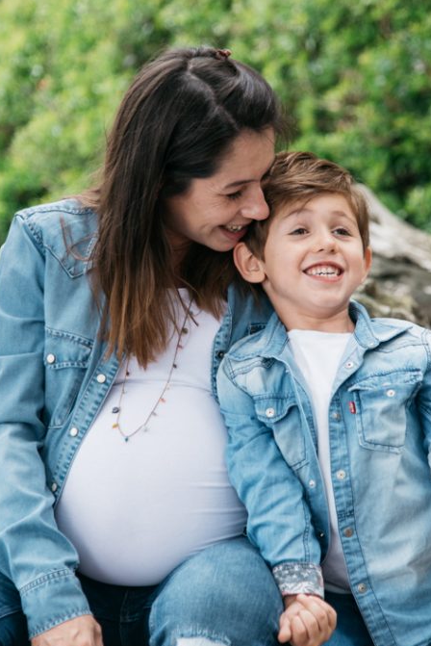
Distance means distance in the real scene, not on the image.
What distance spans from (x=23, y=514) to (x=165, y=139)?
87 centimetres

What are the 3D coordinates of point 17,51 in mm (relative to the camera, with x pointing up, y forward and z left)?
(2537, 9392, 1848)

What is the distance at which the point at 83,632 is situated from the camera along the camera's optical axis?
1974 millimetres

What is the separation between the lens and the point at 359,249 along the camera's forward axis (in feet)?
7.54

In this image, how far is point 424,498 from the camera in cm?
210

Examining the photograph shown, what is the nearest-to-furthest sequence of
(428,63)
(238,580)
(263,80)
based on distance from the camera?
(238,580) < (263,80) < (428,63)

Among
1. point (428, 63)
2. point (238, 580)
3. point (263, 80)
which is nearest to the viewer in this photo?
point (238, 580)

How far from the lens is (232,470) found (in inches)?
84.2

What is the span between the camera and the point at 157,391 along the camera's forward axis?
2.26 meters

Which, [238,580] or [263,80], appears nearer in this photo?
[238,580]

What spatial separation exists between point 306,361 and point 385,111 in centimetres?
417

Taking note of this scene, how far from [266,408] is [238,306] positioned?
33 cm

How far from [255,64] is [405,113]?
1370 mm

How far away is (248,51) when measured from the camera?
6.98m

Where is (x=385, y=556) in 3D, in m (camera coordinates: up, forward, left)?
(-0.48, 2.05, -0.35)

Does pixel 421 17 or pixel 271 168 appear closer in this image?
pixel 271 168

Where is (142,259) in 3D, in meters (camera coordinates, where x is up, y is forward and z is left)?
(0.15, 2.31, 0.17)

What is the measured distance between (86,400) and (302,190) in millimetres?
689

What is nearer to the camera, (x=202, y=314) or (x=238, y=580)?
(x=238, y=580)

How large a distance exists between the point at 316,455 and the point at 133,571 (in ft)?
1.49

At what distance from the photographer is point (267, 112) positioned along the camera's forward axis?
2.29 metres

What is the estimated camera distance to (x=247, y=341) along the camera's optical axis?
2.33 metres

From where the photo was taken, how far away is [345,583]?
83.9 inches
